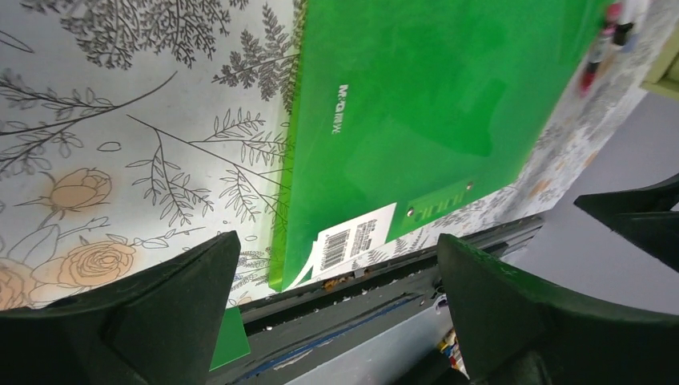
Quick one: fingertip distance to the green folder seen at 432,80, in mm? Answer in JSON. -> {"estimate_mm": 122}
